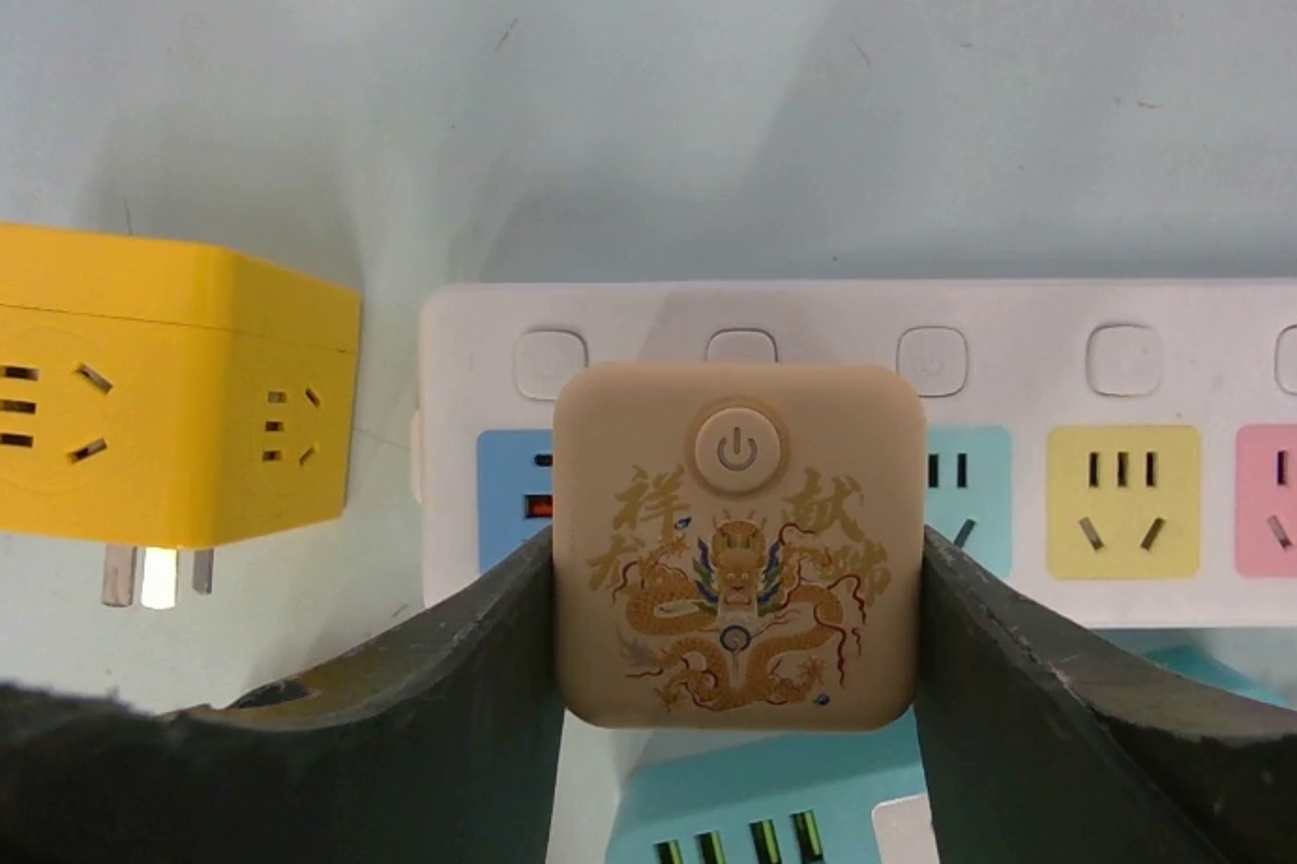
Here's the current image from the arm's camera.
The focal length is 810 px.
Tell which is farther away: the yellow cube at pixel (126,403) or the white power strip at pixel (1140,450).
The white power strip.
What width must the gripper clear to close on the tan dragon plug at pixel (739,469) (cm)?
About 5 centimeters.
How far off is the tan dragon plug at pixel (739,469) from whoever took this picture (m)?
About 0.12 meters.
